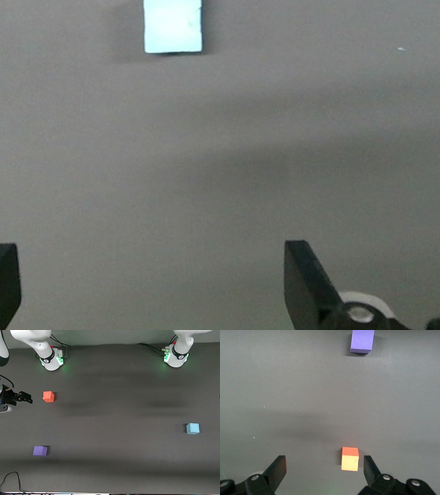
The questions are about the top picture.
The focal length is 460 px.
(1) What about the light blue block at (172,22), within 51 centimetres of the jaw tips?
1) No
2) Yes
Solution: 2
